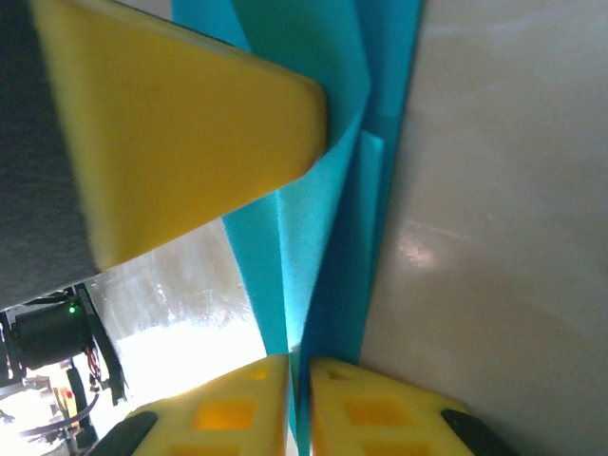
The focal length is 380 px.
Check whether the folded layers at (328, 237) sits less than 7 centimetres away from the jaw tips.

yes

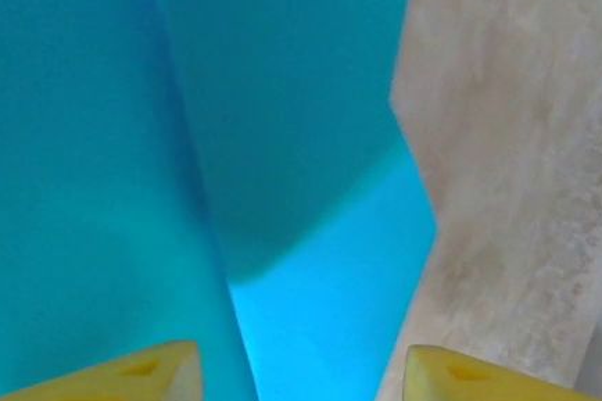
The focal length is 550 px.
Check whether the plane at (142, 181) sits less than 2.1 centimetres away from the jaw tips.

no

